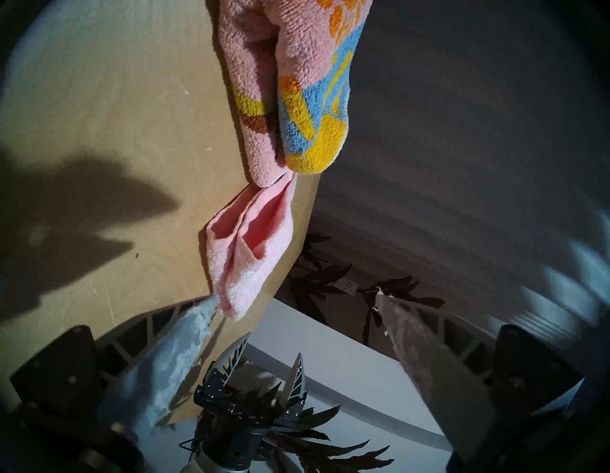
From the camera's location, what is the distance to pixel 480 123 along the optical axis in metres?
0.727

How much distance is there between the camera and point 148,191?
0.452 feet

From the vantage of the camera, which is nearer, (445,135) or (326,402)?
(445,135)

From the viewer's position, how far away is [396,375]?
2.754 ft

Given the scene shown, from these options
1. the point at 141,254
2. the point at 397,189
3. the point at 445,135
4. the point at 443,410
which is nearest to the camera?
the point at 443,410

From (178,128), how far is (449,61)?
917 mm

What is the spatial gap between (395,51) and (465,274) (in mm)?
1186

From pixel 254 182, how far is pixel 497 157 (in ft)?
3.263

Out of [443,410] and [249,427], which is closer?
[443,410]

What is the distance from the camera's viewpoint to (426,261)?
1305 mm

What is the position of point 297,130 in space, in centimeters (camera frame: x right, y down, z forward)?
(-0.3, -7.9, 17.2)

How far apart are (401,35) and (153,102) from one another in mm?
904

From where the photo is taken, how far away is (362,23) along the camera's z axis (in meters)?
0.169

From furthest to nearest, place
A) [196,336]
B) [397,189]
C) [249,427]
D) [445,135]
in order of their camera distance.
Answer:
[397,189] > [445,135] > [249,427] > [196,336]

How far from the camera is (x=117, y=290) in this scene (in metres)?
0.145

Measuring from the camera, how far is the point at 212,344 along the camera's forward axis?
0.385 metres

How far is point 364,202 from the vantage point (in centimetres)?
120.1

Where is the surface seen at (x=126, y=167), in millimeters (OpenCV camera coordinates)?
(-96, -37, 116)

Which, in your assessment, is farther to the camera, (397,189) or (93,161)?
(397,189)

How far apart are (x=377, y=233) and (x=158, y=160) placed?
1.294 m

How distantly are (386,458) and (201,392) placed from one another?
1.470m

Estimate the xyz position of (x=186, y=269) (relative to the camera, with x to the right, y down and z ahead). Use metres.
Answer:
(-0.109, 0.033, 0.216)

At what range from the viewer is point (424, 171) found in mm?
955
